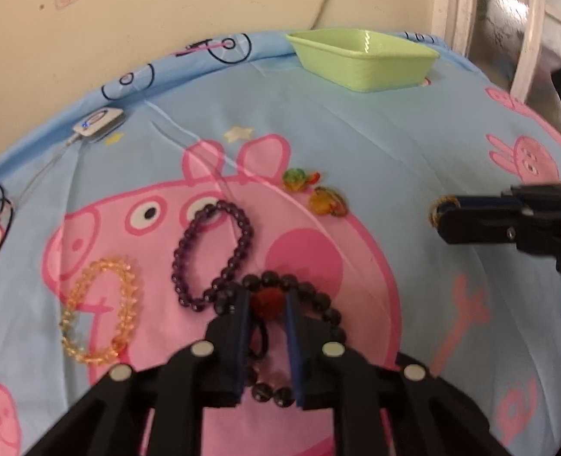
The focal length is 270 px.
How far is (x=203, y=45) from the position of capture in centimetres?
31.0

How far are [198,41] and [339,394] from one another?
44.5 centimetres

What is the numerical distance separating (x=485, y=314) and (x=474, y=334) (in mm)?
16

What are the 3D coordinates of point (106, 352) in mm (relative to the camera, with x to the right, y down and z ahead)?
(-93, 67, 110)

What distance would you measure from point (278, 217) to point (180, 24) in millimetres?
354

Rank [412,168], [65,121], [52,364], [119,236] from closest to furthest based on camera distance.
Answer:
[52,364] < [119,236] < [412,168] < [65,121]

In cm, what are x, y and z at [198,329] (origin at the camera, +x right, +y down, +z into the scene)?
(-4.0, 5.0, 12.0)

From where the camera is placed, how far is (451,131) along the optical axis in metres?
0.220

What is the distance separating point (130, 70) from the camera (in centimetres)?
29.7

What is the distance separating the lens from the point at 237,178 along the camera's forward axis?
0.185m

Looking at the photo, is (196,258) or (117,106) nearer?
(196,258)

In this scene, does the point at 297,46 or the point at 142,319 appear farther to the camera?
the point at 297,46

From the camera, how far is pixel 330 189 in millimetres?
171

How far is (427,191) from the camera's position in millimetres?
168

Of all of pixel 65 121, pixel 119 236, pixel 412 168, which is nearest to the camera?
pixel 119 236

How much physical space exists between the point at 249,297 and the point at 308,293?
2.9 cm

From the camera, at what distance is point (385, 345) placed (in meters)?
0.110

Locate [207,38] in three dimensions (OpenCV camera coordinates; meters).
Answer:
(-0.107, -0.294, 0.326)

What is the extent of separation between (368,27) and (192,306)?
0.584 meters

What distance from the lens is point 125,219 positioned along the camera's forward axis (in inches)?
6.62

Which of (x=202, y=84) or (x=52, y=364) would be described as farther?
(x=202, y=84)

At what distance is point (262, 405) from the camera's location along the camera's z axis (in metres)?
0.097

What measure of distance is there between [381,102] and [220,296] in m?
0.255
